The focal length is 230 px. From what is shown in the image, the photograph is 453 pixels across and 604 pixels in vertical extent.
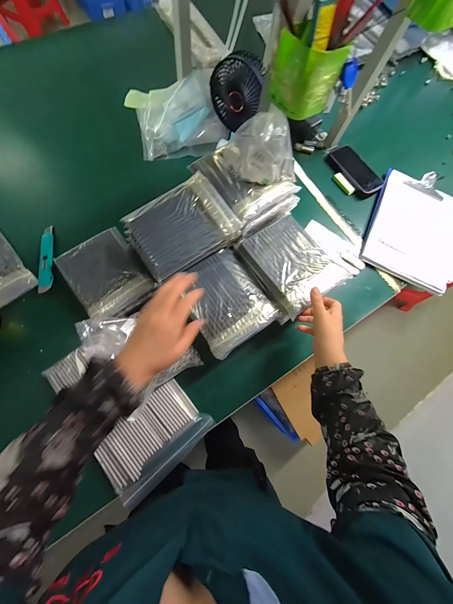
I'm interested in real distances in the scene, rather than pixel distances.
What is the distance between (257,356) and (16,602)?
17.04 inches

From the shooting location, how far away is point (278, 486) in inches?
41.14

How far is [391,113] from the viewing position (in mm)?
797

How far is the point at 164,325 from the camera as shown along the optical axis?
291 millimetres

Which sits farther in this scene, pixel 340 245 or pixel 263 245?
pixel 340 245

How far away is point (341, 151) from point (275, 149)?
0.438 metres

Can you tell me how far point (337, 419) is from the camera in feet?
1.067

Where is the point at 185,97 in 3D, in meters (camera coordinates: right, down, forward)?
(-0.108, -0.536, 0.603)

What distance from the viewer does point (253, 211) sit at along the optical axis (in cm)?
44.2

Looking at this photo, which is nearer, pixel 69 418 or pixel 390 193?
pixel 69 418

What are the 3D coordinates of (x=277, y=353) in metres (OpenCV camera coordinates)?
(0.116, 0.116, 0.520)

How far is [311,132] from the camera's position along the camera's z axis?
0.692 metres

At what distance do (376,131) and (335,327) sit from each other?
31.45 inches

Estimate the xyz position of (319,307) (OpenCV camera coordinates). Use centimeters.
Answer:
(15.6, 1.0, 38.9)

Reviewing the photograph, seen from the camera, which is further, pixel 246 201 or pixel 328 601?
pixel 246 201

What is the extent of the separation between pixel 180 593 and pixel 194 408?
276 mm

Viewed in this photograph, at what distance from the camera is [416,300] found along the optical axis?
4.322 ft

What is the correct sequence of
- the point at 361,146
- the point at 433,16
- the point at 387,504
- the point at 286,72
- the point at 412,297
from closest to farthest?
the point at 387,504, the point at 286,72, the point at 433,16, the point at 361,146, the point at 412,297

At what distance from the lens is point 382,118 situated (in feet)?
2.593

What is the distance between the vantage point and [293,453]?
1.031 meters

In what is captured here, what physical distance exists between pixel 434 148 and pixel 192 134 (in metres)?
0.785

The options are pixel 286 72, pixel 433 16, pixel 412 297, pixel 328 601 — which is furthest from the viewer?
pixel 412 297

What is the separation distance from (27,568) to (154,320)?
23.5cm
